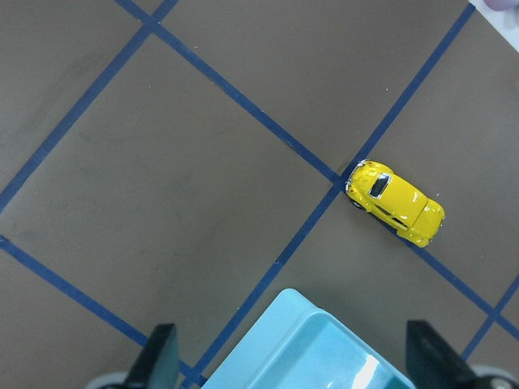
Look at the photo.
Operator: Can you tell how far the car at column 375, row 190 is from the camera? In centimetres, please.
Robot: Approximately 35.7cm
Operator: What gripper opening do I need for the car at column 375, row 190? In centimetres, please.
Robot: Approximately 4.4cm
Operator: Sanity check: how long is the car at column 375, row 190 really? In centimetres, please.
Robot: Approximately 10.4cm
